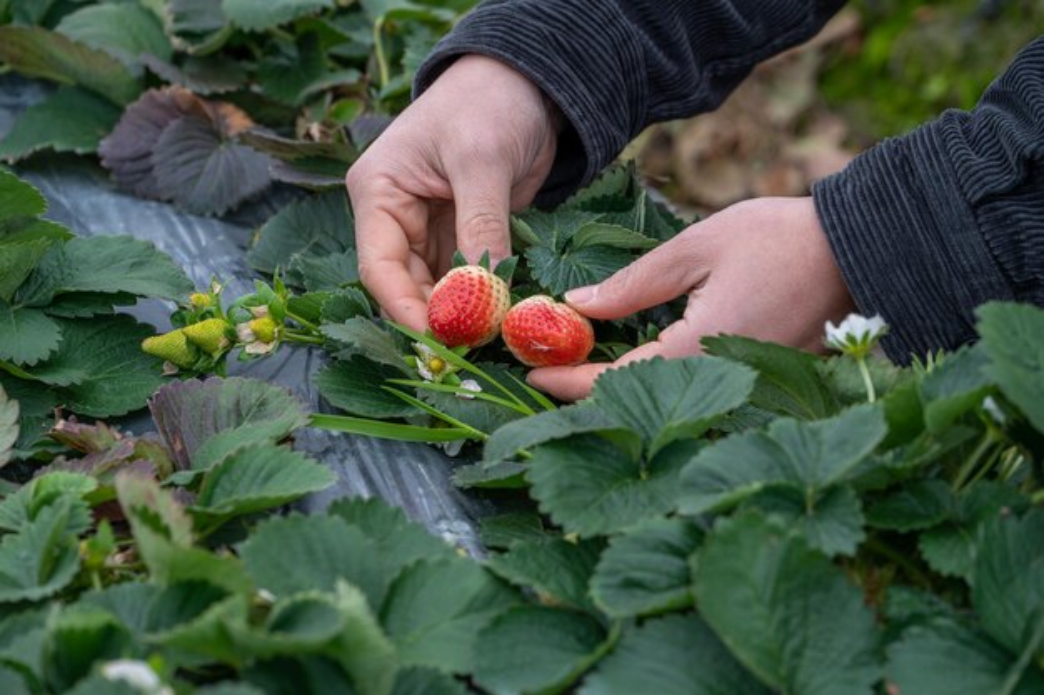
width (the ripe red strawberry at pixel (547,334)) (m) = 0.029
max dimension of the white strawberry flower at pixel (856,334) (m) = 0.025
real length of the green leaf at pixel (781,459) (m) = 0.075
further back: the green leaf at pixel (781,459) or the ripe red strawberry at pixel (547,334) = ripe red strawberry
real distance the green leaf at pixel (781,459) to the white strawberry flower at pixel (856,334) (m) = 0.086
